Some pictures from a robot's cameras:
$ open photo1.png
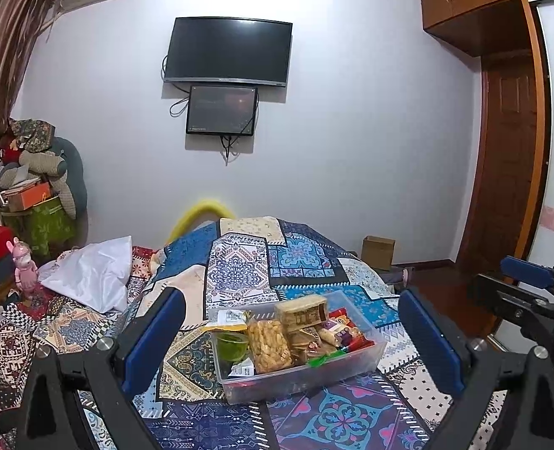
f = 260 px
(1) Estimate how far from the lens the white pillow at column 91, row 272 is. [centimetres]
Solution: 78.4 centimeters
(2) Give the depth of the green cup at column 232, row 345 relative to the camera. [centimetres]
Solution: 34.4 centimeters
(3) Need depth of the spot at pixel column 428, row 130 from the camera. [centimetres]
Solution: 160.8 centimeters
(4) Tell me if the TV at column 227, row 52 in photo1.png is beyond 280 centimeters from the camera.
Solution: No
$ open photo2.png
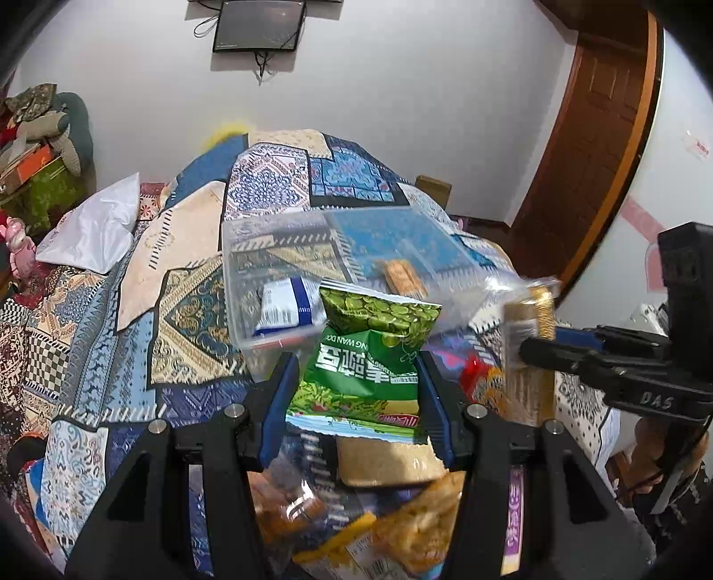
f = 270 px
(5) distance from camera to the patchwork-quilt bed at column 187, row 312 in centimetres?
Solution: 26.9 centimeters
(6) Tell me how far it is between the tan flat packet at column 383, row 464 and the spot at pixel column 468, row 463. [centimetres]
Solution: 11.2 centimeters
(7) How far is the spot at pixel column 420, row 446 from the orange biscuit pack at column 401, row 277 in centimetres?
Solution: 19.7 centimeters
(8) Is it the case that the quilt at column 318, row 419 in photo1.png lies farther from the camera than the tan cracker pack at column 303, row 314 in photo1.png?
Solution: No
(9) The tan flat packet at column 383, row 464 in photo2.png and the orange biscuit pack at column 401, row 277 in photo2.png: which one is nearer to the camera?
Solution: The tan flat packet
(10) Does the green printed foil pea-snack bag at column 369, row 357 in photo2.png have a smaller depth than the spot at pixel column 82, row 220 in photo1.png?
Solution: Yes
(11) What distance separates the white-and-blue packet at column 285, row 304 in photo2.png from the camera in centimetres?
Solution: 22.1 centimeters
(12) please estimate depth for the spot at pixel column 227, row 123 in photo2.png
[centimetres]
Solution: 107.5 centimeters
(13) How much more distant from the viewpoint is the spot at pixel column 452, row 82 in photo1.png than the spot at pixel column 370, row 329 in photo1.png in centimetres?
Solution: 113.1 centimeters
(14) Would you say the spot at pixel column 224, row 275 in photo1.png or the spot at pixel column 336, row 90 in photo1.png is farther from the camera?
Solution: The spot at pixel column 336, row 90 in photo1.png
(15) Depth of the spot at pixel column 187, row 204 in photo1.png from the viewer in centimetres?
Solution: 154.0 centimeters
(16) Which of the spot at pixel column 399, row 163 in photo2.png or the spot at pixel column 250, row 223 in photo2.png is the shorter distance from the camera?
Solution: The spot at pixel column 250, row 223 in photo2.png
